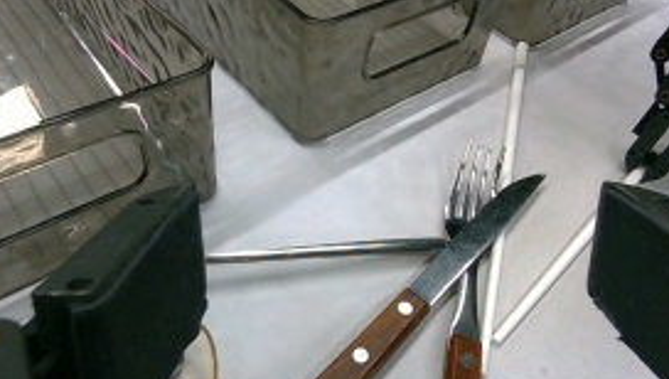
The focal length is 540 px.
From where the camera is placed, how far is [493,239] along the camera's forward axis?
0.249m

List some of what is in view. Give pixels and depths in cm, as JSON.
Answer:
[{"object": "wooden-handled knife", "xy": [414, 296], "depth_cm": 22.1}]

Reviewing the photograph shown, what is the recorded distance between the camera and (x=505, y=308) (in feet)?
0.760

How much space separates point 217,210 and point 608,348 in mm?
183

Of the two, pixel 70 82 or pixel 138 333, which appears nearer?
pixel 138 333

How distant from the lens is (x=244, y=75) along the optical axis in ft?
0.996

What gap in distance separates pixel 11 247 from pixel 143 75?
0.372 ft

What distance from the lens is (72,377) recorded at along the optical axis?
0.218 ft

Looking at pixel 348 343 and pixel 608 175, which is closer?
pixel 348 343

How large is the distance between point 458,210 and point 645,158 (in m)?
0.120

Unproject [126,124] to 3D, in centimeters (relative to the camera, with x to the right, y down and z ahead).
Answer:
(-7.5, -2.4, 19.4)

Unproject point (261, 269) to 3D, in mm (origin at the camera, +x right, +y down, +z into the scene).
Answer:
(-31, 35, 235)

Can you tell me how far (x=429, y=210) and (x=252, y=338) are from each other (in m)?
0.107

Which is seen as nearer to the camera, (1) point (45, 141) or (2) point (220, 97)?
(1) point (45, 141)

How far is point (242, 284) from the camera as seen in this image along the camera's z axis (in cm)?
22.9

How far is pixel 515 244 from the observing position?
10.06 inches

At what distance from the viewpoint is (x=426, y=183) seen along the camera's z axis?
0.909 ft

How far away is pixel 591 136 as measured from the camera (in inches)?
12.38
